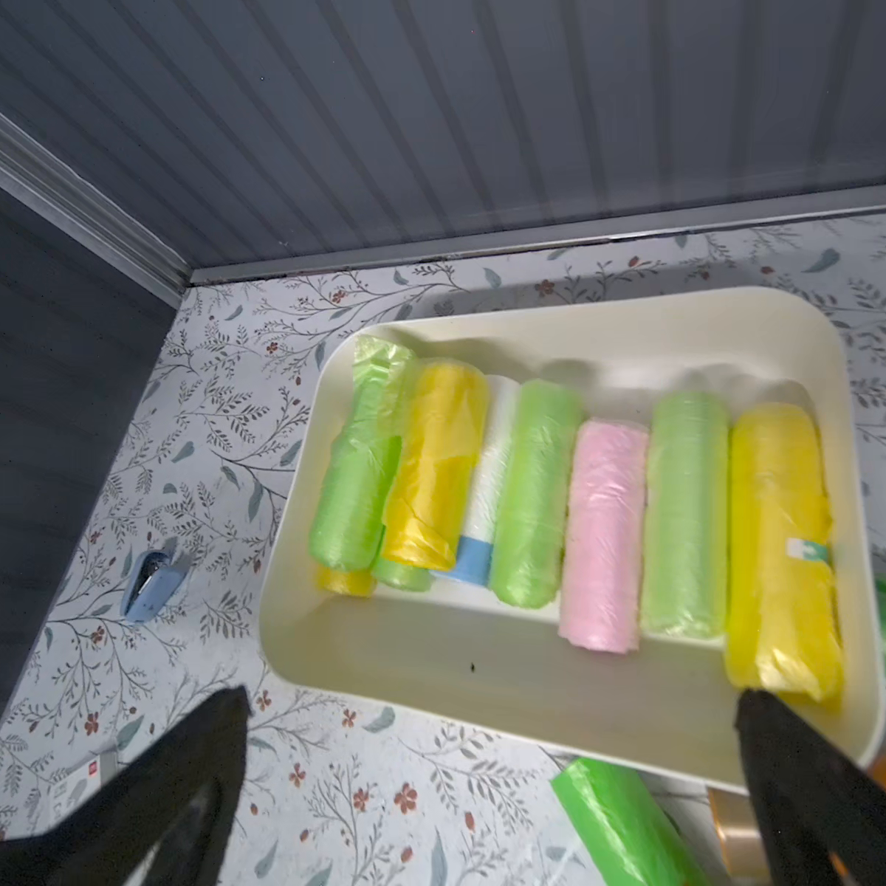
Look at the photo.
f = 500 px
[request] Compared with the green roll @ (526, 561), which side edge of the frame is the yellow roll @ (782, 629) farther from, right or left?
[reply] left
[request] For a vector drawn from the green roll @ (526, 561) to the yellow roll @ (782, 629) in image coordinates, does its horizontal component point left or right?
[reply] right
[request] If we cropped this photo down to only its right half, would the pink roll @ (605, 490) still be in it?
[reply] yes
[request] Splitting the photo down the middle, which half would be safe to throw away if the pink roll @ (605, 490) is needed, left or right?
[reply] left
